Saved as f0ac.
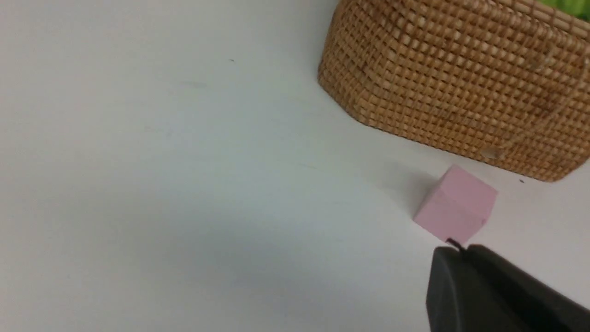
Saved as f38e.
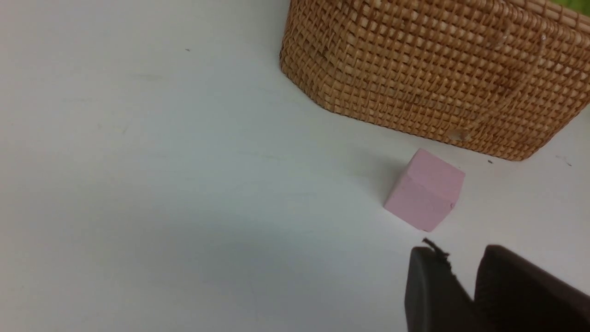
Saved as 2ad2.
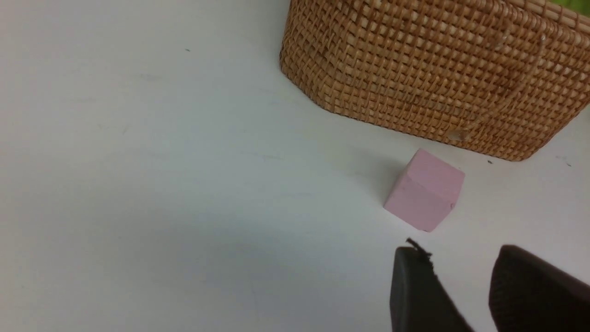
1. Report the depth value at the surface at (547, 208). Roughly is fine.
34 cm
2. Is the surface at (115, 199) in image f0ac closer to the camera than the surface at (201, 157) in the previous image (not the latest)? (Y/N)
Y
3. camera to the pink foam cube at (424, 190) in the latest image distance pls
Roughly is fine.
25 cm
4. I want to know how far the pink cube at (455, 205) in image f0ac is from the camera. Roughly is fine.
25 cm
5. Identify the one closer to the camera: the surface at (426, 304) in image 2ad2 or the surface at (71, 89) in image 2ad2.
the surface at (426, 304) in image 2ad2
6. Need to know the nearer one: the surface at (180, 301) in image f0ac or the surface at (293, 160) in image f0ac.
the surface at (180, 301) in image f0ac
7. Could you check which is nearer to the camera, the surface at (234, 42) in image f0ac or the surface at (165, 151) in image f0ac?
the surface at (165, 151) in image f0ac
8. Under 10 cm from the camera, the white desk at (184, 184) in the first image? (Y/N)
N
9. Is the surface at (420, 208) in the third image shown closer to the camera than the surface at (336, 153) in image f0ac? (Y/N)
Y
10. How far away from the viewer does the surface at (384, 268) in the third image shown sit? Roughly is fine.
24 cm
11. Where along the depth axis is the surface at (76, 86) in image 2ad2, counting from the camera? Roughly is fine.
26 cm
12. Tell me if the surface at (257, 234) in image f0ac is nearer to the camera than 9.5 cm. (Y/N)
N
